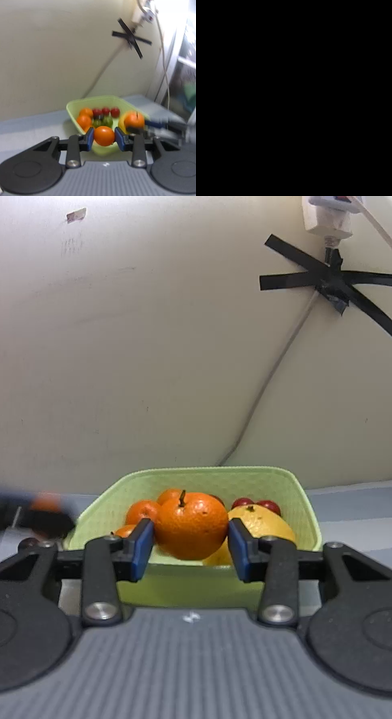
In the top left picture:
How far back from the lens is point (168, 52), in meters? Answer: I'd say 0.459 m.
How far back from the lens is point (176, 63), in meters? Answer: I'd say 0.464 m.
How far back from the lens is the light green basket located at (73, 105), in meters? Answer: I'd say 0.290 m.
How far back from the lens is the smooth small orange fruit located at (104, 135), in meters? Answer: I'd say 0.123 m.
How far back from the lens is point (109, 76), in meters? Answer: I'd say 0.395 m.
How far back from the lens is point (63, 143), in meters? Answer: I'd say 0.090 m.
